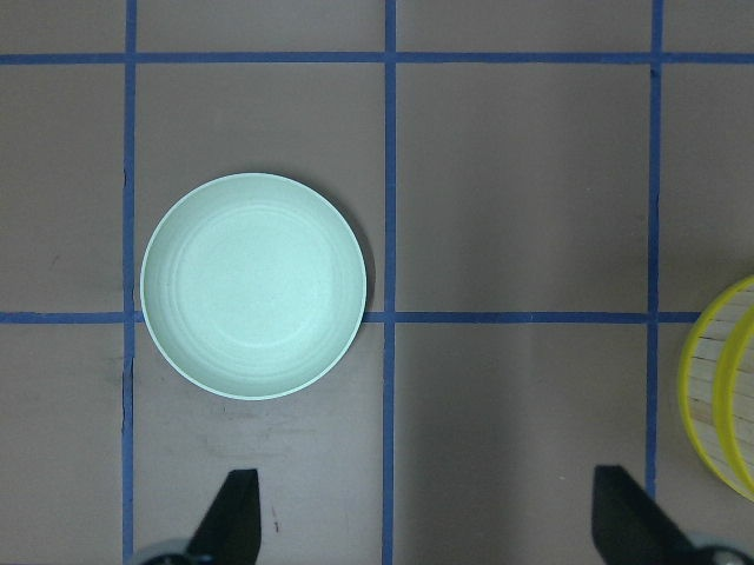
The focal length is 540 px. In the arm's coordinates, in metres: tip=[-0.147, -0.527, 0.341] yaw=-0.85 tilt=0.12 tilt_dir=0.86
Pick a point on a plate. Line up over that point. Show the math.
Plate: pixel (255, 273)
Spot straight below the gripper: (400, 349)
Gap right in the image ≈ -0.134 m
Gap up in the image ≈ 0.072 m
Image right, in the arm's axes = (cos(yaw), sin(yaw)) = (cos(-0.85), sin(-0.85)) = (0.660, -0.751)
Image up, in the arm's axes = (-sin(yaw), cos(yaw)) = (0.751, 0.660)
Move = gap right × image right + gap up × image up = -0.134 × (0.660, -0.751) + 0.072 × (0.751, 0.660) = (-0.034, 0.148) m
Target = tip + move = (-0.147, -0.527) + (-0.034, 0.148) = (-0.181, -0.379) m
Distance to move = √((-0.034)² + 0.148²) = 0.152 m
Lined up to begin with (within 0.02 m)? 0.152 ≥ 0.02, so no
